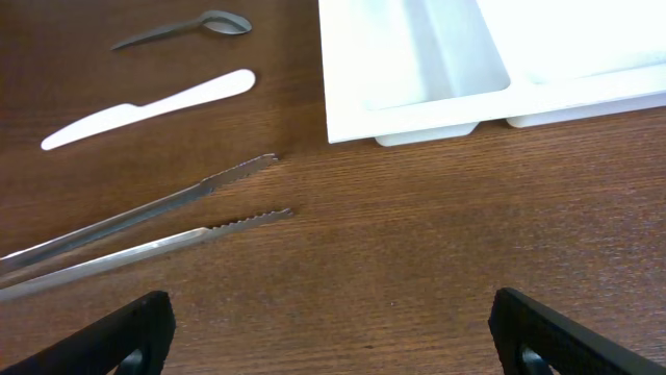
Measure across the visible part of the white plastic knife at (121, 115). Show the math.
Physical span ≈ 17.5 cm
Endpoints: (44, 138), (255, 77)
Apparent span = √((255 − 44)² + (138 − 77)²) = 220 px
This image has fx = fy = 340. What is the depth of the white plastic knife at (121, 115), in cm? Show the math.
Depth = focal length × physical span / apparent span = 340 × 17.5 / 220 = 27.0 cm
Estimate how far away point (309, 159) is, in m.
0.216
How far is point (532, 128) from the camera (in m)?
0.201
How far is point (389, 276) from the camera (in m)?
0.175
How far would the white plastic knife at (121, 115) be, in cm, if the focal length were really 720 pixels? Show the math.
Depth = focal length × physical span / apparent span = 720 × 17.5 / 220 = 57.3 cm
